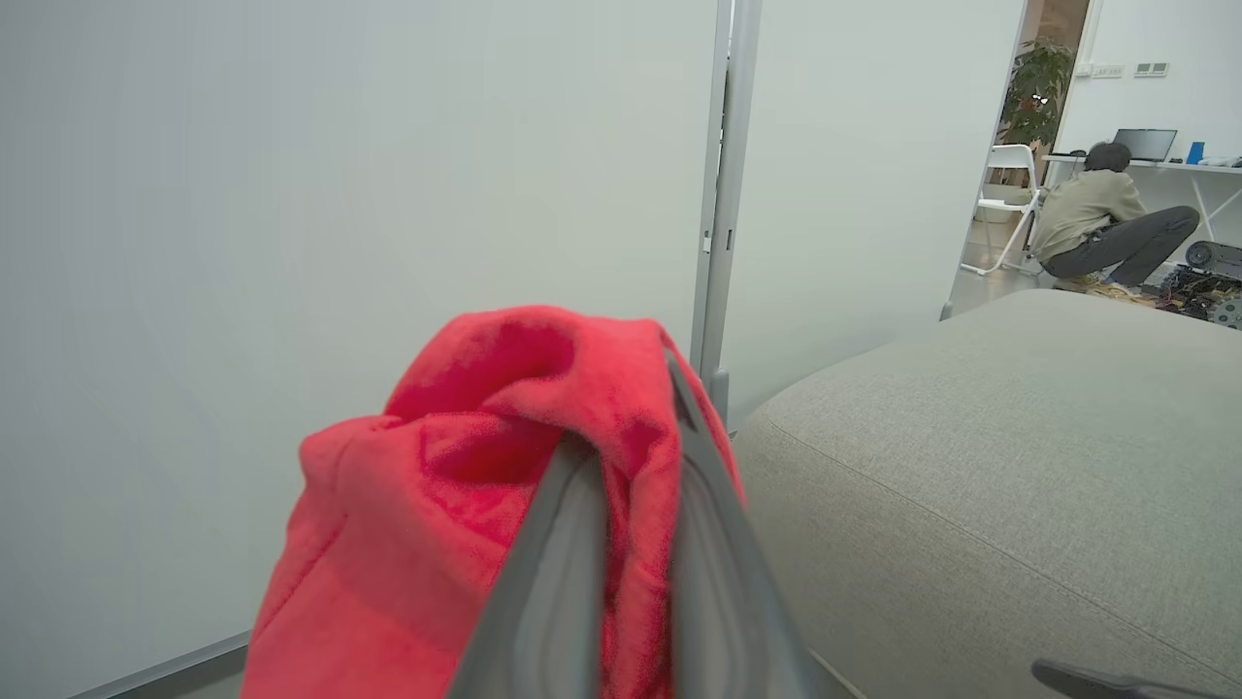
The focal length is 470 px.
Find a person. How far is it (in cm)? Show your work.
Pixel: (1097, 210)
Edges: (1058, 278), (1138, 193)
Span in the image = √((1138 - 1058)² + (278 - 193)²) = 117 px
Real span ≈ 53.1 cm
Distance = focal length · real span / span in the image = 470 · 53.1 / 117 = 213.3 cm
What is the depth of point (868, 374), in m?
0.613
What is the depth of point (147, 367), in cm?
41.1
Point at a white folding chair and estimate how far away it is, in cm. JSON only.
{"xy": [1011, 157], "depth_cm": 250.0}
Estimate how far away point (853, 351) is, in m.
1.176
